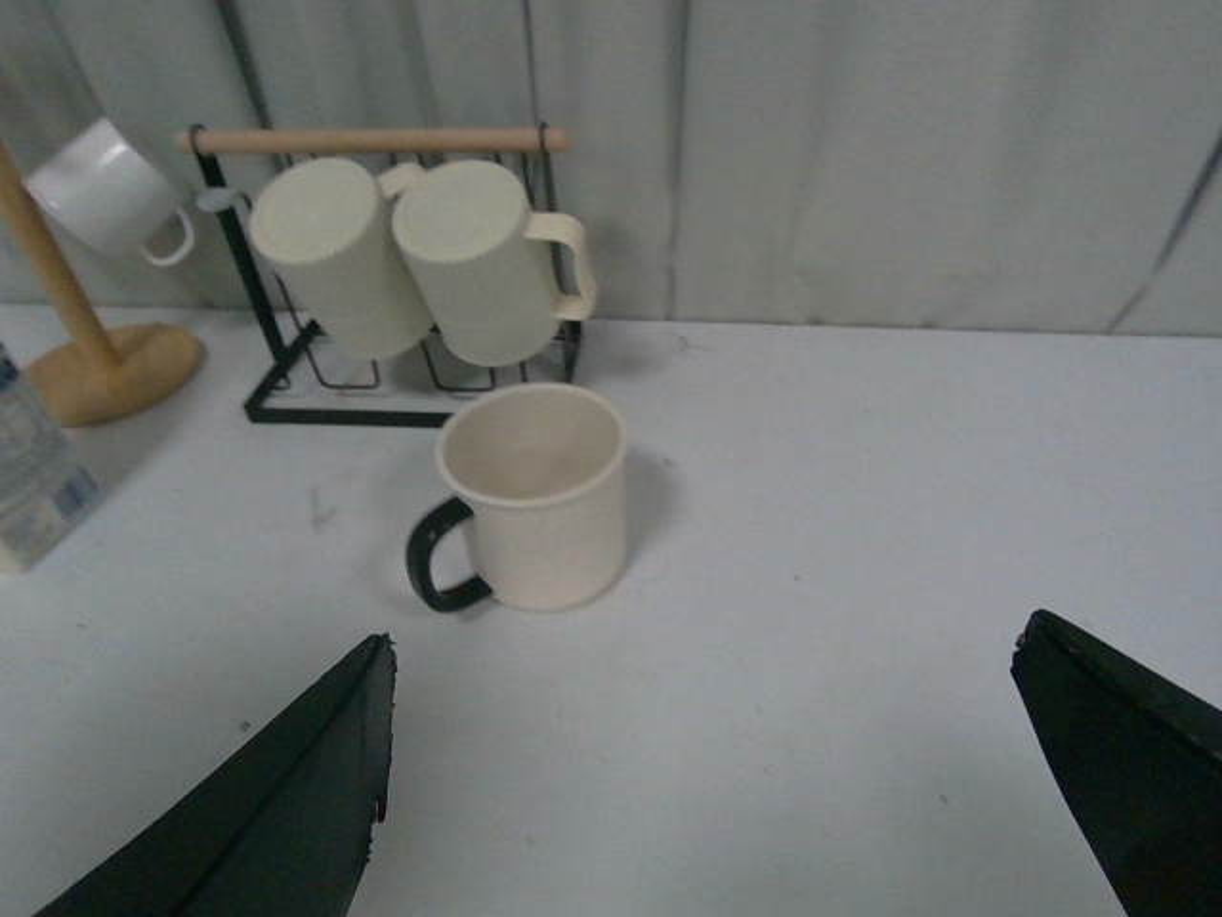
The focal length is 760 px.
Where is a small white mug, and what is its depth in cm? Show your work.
Position in the image: (100, 190)
Edge pixels: (83, 242), (153, 166)
Apparent size = sqrt((153 - 83)^2 + (242 - 166)^2) = 103 px
Actual size ≈ 6.7 cm
Distance from the camera = focal length * actual size / apparent size = 760 * 6.7 / 103 = 49.4 cm
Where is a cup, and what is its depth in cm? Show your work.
Position in the image: (531, 453)
Edge pixels: (517, 386), (517, 606)
Apparent size = 606 - 386 = 220 px
Actual size ≈ 11.5 cm
Distance from the camera = focal length * actual size / apparent size = 760 * 11.5 / 220 = 39.7 cm
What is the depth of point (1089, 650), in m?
0.087
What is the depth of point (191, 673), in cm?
37.7
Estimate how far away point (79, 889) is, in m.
0.062
